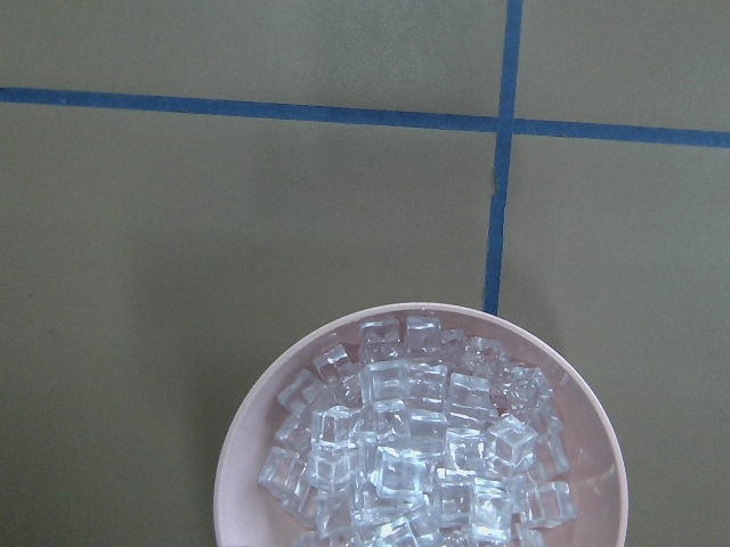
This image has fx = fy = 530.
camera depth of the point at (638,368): 35.1 cm
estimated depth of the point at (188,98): 34.8 cm
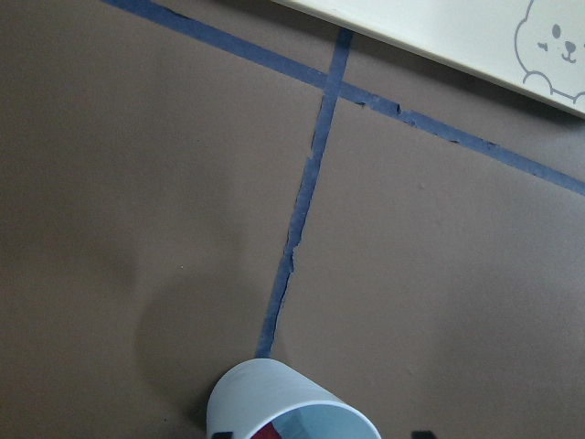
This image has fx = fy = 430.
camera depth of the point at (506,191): 31.0 cm
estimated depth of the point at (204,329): 23.8 cm
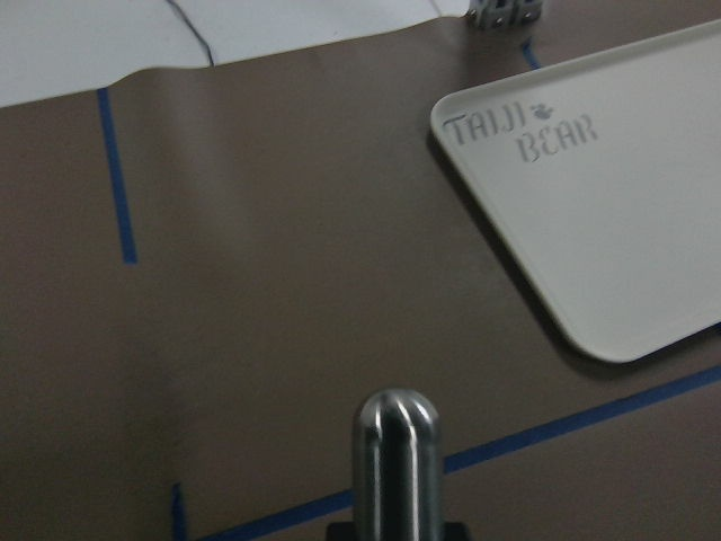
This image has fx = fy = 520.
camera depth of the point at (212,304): 37.0 cm
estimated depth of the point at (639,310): 37.7 cm
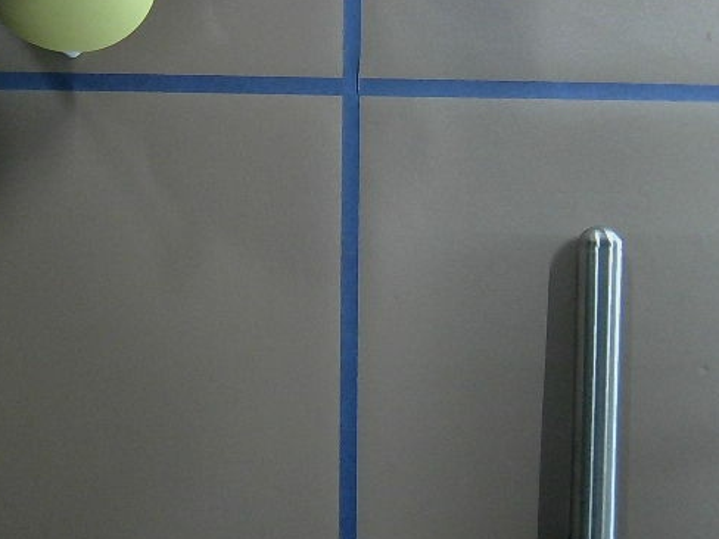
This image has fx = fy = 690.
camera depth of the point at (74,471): 37.6 cm
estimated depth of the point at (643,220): 39.6 cm
